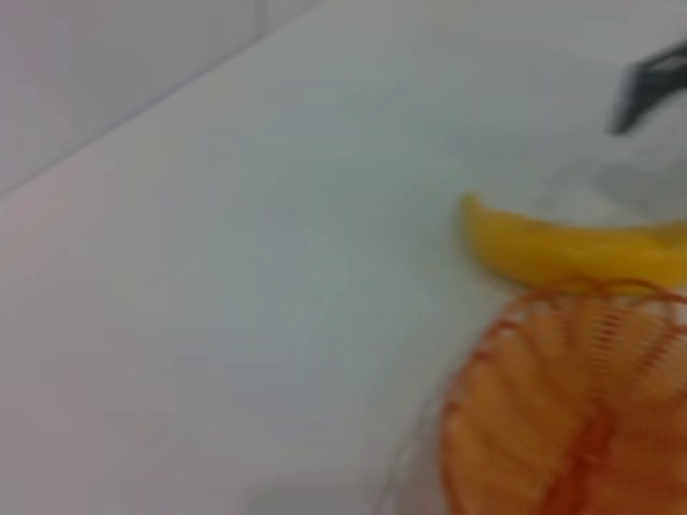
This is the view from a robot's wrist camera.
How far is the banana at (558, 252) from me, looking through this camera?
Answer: Approx. 38.8 cm
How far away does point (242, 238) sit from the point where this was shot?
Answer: Approx. 44.6 cm
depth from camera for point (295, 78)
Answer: Approx. 62.1 cm
